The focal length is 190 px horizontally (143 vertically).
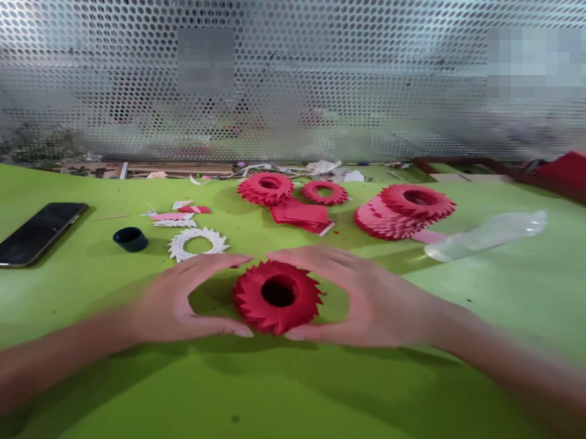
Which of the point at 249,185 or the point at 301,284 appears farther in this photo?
the point at 249,185

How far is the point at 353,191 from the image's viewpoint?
485 mm

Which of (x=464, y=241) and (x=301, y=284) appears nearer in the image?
(x=301, y=284)

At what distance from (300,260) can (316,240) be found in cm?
17.8

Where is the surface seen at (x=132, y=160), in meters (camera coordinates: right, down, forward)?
(-0.415, -0.208, 0.412)

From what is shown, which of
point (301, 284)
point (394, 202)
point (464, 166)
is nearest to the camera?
point (301, 284)

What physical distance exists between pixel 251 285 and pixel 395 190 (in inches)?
11.57

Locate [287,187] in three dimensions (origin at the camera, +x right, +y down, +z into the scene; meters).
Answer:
(-0.014, -0.080, 0.377)

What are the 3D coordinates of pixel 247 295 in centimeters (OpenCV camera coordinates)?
(-4.6, 10.2, 19.3)

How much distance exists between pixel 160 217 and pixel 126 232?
8.2 cm

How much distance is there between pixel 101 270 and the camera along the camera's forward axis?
20.9 cm

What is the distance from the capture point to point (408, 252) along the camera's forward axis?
384mm

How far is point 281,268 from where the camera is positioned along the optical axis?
0.224 meters

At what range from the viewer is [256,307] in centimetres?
18.7

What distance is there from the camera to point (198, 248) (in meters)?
0.285

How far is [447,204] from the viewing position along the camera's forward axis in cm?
35.9

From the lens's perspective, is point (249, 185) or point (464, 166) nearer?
point (249, 185)

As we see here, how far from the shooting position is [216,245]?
0.291 metres

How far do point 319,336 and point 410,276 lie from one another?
0.221m

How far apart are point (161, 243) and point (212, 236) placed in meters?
0.085

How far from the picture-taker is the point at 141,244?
245 millimetres

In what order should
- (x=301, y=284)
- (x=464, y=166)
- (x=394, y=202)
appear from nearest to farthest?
(x=301, y=284) → (x=394, y=202) → (x=464, y=166)

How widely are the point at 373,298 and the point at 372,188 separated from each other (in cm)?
37.8
